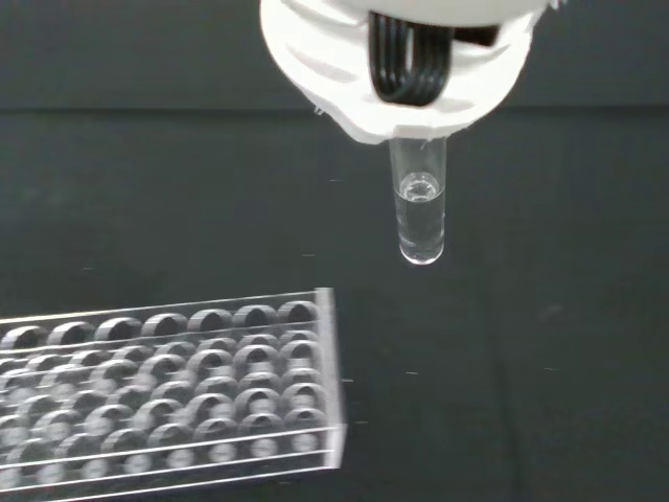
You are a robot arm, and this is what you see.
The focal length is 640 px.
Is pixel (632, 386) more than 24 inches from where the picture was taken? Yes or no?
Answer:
no
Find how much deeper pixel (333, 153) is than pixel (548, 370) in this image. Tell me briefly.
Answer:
3.9 inches, approximately.
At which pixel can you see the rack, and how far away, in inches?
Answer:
(172, 393), 15.2 inches
